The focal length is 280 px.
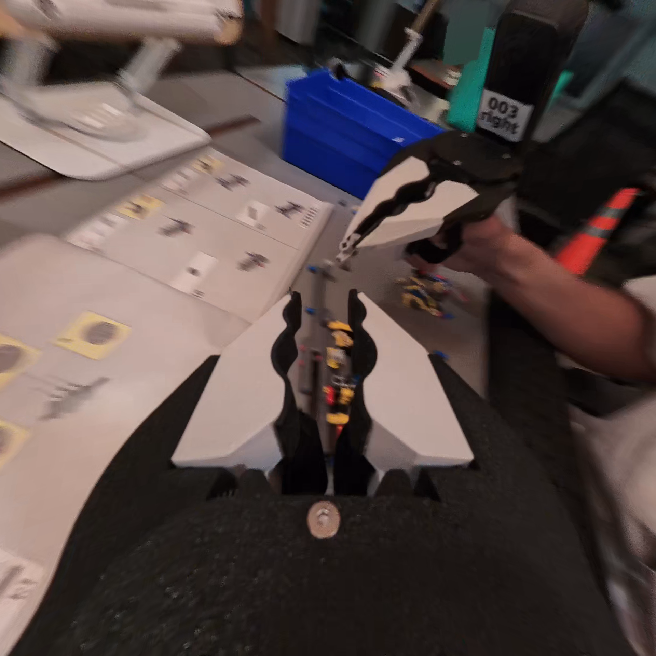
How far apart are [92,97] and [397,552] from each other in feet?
1.953

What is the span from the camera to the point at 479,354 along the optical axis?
1.121 ft

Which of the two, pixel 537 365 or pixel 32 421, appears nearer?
pixel 32 421

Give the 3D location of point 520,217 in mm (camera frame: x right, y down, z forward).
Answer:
(644, -370, 919)

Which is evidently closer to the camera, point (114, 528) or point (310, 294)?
point (114, 528)

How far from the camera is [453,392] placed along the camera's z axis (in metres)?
0.081

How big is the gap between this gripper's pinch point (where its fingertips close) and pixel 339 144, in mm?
378

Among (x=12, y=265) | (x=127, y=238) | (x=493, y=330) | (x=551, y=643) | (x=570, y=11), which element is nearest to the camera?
(x=551, y=643)

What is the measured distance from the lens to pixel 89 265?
229 millimetres

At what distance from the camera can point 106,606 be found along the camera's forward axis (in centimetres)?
4.0

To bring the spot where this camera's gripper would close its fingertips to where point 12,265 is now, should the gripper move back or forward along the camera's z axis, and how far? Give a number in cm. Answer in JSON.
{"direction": "forward", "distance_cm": 5.4}

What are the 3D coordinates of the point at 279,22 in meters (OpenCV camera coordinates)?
(-0.682, -4.276, 3.855)

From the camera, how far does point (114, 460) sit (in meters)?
0.064

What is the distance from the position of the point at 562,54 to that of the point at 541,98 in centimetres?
2.5

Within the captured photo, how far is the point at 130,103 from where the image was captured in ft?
1.300

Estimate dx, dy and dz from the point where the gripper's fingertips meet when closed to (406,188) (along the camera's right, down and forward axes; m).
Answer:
(0.060, -0.093, 0.059)

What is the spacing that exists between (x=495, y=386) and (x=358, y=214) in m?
0.237

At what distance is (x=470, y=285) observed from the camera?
16.97 inches

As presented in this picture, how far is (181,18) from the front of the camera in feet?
0.915

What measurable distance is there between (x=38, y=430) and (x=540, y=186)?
147.7 cm

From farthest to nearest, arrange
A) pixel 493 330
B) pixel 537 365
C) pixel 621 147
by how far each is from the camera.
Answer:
pixel 621 147, pixel 493 330, pixel 537 365

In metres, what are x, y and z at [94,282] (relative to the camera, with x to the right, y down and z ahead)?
(-0.191, -0.037, 0.224)

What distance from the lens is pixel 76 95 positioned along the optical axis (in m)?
0.370

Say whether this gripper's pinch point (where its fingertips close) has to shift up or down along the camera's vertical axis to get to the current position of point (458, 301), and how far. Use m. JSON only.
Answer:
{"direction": "up", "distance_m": 0.024}

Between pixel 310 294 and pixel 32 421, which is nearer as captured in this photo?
pixel 32 421

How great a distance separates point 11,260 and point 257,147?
379 millimetres

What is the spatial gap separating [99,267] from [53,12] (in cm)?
18.2
